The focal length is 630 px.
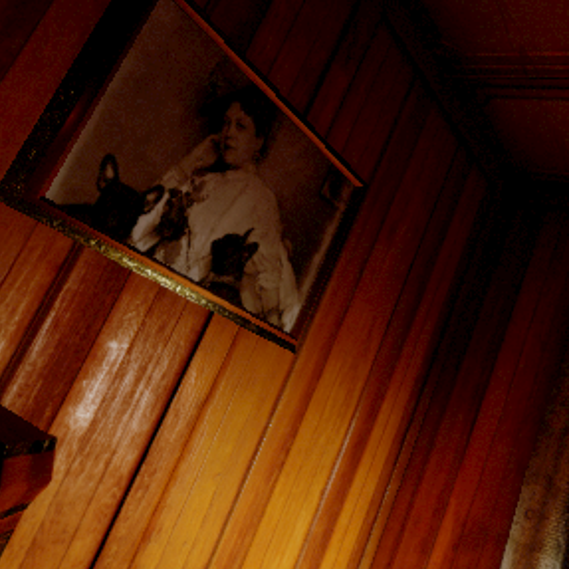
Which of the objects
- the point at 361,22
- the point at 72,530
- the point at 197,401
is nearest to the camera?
the point at 72,530

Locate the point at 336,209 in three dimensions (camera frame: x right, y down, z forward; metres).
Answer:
(0.18, -0.26, 2.12)

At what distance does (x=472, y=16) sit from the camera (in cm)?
207

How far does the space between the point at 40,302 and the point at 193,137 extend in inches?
21.0

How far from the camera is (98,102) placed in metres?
1.45

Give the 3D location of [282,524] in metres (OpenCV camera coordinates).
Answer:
(0.01, 0.82, 2.27)

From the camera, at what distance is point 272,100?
1808 millimetres

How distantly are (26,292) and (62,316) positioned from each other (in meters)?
0.10

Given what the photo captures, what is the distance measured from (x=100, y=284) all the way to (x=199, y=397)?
475 millimetres

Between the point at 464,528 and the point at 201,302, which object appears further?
the point at 464,528

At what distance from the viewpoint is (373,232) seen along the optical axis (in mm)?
2322

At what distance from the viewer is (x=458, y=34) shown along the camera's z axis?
219 centimetres

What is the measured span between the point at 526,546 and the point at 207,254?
1.64 m

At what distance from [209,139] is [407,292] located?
1.20m

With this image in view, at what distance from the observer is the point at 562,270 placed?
2740 millimetres

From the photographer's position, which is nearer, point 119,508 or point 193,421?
point 119,508

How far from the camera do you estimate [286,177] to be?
1922mm

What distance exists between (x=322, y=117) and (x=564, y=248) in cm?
145

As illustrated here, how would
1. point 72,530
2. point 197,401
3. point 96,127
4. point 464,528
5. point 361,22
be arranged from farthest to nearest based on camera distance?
point 464,528, point 361,22, point 197,401, point 72,530, point 96,127

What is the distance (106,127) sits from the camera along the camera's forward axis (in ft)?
4.88

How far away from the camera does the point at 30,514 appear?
1582mm

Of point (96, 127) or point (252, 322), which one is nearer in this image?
point (96, 127)

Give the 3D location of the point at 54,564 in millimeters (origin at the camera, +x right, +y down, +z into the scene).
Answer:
(-525, 656, 1656)
